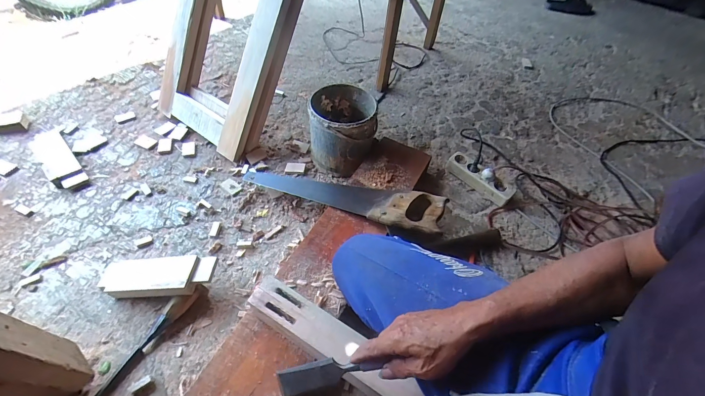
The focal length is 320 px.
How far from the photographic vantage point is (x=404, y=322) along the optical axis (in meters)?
0.405

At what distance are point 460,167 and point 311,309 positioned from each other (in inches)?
23.23

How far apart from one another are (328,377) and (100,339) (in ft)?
1.534

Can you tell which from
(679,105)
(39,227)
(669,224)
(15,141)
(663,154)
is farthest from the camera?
(679,105)

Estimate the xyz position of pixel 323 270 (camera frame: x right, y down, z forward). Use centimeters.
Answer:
(-6.0, 15.0, 66.4)

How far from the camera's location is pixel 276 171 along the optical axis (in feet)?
2.977

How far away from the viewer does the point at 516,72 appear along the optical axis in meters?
1.362

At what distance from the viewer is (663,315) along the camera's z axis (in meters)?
0.237

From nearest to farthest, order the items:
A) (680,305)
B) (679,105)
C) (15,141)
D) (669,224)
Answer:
(680,305)
(669,224)
(15,141)
(679,105)

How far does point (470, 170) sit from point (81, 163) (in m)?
1.063

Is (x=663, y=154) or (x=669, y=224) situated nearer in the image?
(x=669, y=224)

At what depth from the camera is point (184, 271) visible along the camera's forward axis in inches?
24.79

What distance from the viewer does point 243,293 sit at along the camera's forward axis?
694mm

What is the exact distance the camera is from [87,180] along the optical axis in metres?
0.833

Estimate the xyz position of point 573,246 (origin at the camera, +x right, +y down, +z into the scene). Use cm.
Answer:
(56.6, 12.5, 82.4)

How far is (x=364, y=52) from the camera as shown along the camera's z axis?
1.332 meters

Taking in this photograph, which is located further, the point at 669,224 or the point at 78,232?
the point at 78,232

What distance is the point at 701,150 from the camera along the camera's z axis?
109.4cm

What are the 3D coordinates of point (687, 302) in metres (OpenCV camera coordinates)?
(0.226, 0.070, 0.217)

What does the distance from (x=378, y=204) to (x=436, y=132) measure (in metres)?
0.454

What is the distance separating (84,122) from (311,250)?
2.757 feet

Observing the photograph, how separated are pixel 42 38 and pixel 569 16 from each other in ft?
8.206

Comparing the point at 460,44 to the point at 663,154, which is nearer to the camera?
the point at 663,154
